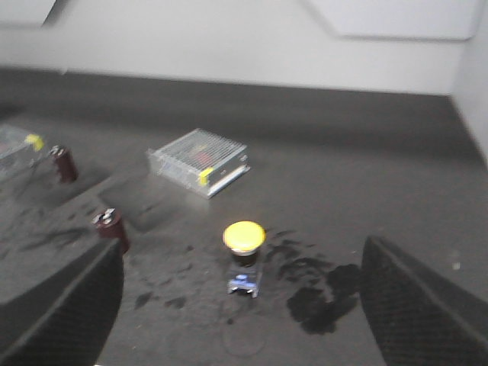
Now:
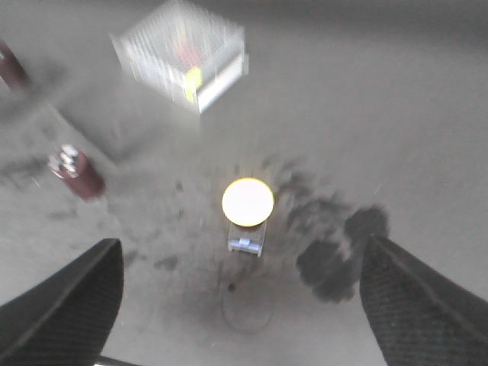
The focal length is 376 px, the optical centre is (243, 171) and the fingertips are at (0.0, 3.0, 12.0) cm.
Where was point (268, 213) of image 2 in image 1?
[261, 242]
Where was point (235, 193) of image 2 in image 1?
[235, 230]
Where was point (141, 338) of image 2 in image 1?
[149, 360]
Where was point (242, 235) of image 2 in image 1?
[240, 271]
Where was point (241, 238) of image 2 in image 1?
[239, 274]
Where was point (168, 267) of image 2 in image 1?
[176, 305]
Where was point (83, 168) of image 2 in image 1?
[117, 221]
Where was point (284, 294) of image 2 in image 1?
[276, 327]
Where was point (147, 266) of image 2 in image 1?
[159, 304]
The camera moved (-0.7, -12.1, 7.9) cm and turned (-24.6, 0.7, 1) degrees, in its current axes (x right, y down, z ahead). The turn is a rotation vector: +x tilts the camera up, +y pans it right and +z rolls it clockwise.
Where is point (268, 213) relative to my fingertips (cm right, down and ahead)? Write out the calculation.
Match in image 1: (261, 242)
Lens distortion: small
Without the rotation = (261, 242) rotated by (24.6, -0.7, -1) degrees = (256, 78)
Parallax in y = 78 - 213 = -135 px
Pixels from centre = 78 - 171 = -93 px
Depth = (focal length * move down - pixels from centre * move ahead) / parallax = (376 * (-12.1) - (-93) * 7.9) / (-135) = (-4549.6 - (-734.7)) / (-135) = -3814.9 / (-135) = 28.3 cm
Right of the camera = (x - centre x) * depth / focal length = (268 - 243) * 28.3 / 376 = 1.9 cm
Down from the camera = (y - centre y) * depth / focal length = (213 - 171) * 28.3 / 376 = 3.2 cm
From the fingertips = (right, down, depth) - fingertips = (1.9, 3.2, 28.3) - (0.0, 3.0, 12.0) = (1.9, 0.2, 16.3) cm
Between the fingers? no
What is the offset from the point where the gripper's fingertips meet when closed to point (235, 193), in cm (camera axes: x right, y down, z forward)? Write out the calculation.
Match in image 1: (235, 230)
Lens distortion: small
Without the rotation = (235, 230) rotated by (24.6, -0.7, -1) degrees = (230, 66)
Parallax in y = 66 - 193 = -127 px
Pixels from centre = 66 - 171 = -105 px
Depth = (focal length * move down - pixels from centre * move ahead) / parallax = (376 * (-12.1) - (-105) * 7.9) / (-127) = (-4549.6 - (-829.5)) / (-127) = -3720.1 / (-127) = 29.3 cm
Right of the camera = (x - centre x) * depth / focal length = (235 - 243) * 29.3 / 376 = -0.6 cm
Down from the camera = (y - centre y) * depth / focal length = (193 - 171) * 29.3 / 376 = 1.7 cm
From the fingertips = (right, down, depth) - fingertips = (-0.6, 1.7, 29.3) - (0.0, 3.0, 12.0) = (-0.6, -1.3, 17.3) cm
Between the fingers? no
